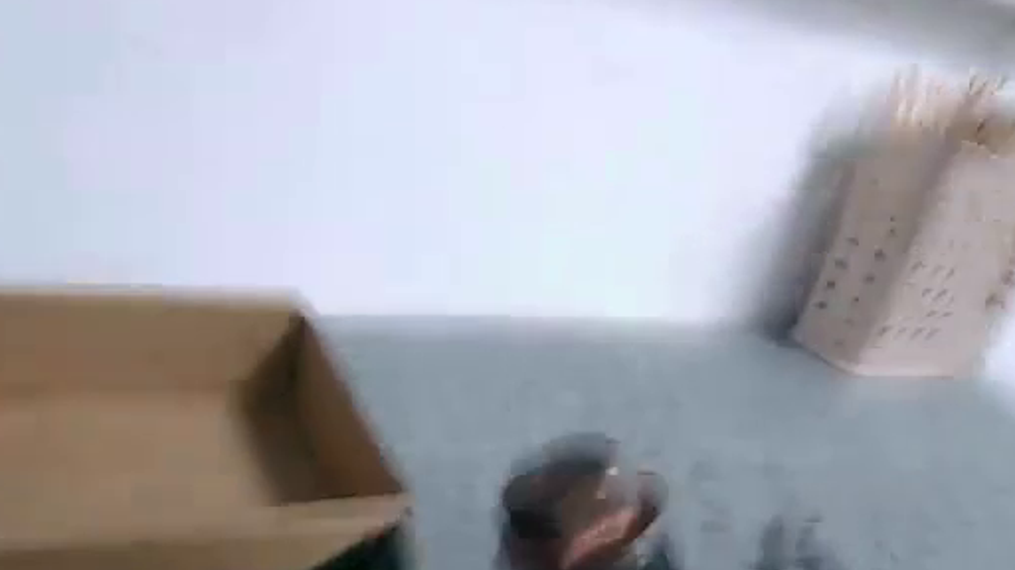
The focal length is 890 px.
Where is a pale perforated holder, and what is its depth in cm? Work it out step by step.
Location: (921, 232)
Edges: (884, 375), (994, 106)
Size in the image = sqrt((994 - 884)^2 + (375 - 106)^2) = 291 px
Real size ≈ 20.1 cm
Depth = focal length * real size / size in the image = 890 * 20.1 / 291 = 61.5 cm
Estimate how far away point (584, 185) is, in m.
0.554
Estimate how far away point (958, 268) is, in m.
0.620
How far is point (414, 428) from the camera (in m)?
0.468
